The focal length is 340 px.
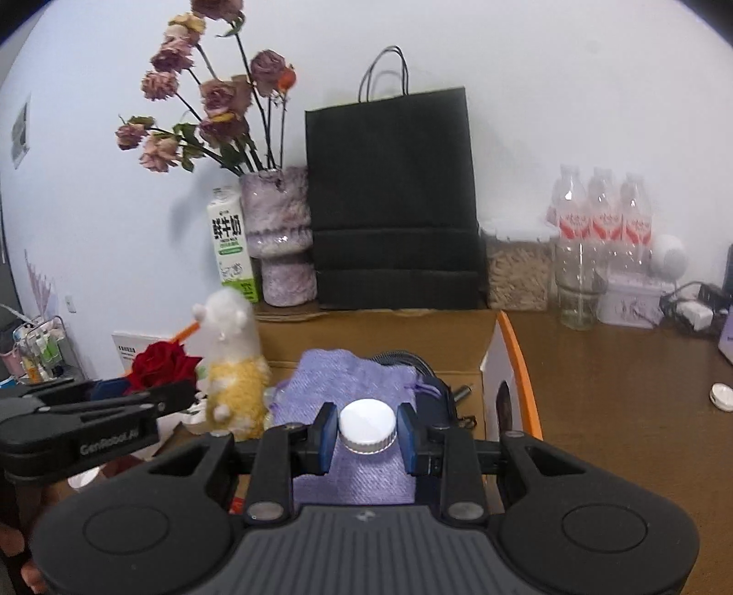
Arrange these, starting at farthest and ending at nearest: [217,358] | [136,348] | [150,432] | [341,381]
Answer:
[136,348] > [217,358] > [341,381] > [150,432]

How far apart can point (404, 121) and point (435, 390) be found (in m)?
0.375

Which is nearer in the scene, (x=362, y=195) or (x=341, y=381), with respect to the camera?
(x=341, y=381)

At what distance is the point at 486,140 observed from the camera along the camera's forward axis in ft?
1.557

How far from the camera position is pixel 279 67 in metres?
0.354

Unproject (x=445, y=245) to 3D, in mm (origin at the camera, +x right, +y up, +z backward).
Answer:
(110, 120, -461)

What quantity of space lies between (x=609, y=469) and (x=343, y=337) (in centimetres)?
28.4

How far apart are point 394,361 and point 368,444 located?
19.7cm

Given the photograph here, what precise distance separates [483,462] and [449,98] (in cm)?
45.0

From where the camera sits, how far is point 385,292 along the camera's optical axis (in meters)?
0.520

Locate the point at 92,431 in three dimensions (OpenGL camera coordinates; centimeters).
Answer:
(-11.9, -4.4, -10.7)

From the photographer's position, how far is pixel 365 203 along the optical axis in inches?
18.85

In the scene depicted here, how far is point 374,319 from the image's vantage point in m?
0.340

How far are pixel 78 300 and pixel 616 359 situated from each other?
1.724 m

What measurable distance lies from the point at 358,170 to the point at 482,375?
334 mm

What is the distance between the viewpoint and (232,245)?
0.594m

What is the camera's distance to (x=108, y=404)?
13.1 cm

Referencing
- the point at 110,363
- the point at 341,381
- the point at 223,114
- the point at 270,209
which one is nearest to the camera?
the point at 341,381

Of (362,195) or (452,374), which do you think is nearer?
(452,374)

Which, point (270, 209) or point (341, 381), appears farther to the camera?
point (270, 209)

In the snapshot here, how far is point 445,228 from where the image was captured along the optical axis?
0.451 metres

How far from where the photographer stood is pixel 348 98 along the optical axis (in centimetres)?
50.3

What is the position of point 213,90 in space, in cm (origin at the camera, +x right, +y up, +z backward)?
(-21.4, 33.4, -35.1)
